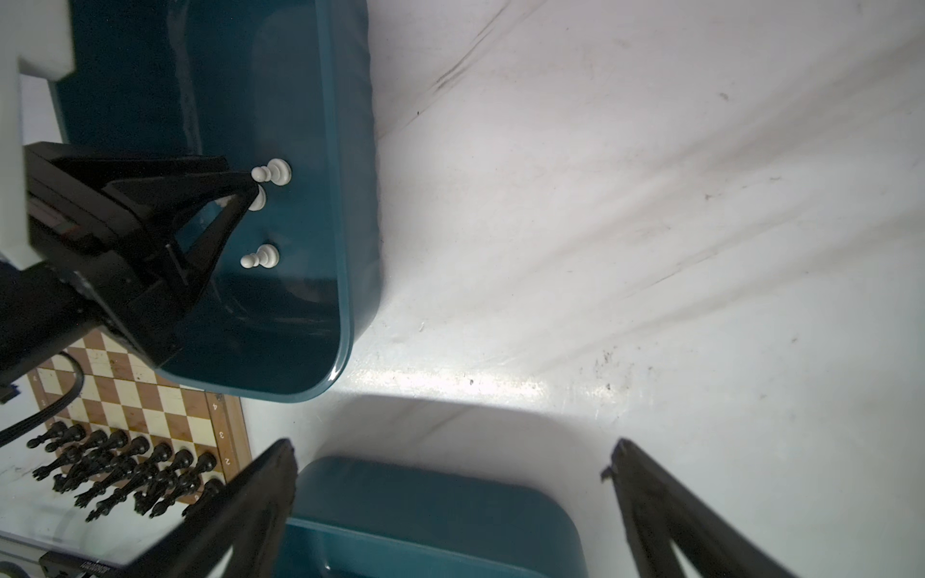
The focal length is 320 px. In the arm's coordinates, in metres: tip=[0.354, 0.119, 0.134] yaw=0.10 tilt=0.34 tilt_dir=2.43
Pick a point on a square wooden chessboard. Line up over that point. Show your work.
Square wooden chessboard: pixel (223, 426)
Spot straight below the gripper: (491, 314)
Gap right in the image ≈ -0.219 m
Gap up in the image ≈ -0.106 m
Image right, in the arm's axes = (cos(yaw), sin(yaw)) = (cos(0.10), sin(0.10)) = (0.995, 0.100)
Image up, in the arm's axes = (-sin(yaw), cos(yaw)) = (-0.100, 0.995)
Move = gap right × image right + gap up × image up = -0.219 × (0.995, 0.100) + (-0.106) × (-0.100, 0.995) = (-0.207, -0.127) m
Goal = tip + move = (0.354, 0.119) + (-0.207, -0.127) = (0.147, -0.008) m
Length of the move = √((-0.207)² + (-0.127)²) = 0.243 m
Lined up before the move (within 0.02 m)? 0.243 ≥ 0.02, so no
